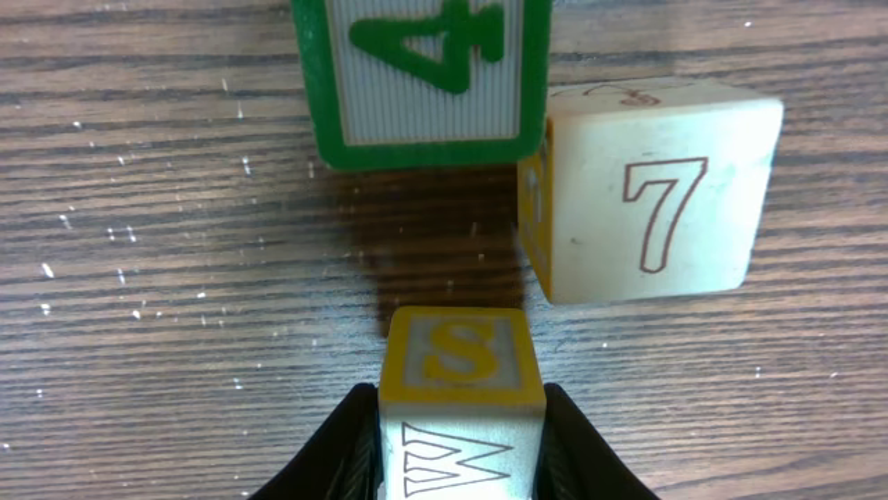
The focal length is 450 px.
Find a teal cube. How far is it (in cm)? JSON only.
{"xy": [423, 68], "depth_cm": 5.4}
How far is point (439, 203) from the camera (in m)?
0.09
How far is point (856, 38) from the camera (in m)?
0.08
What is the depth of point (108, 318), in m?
0.10
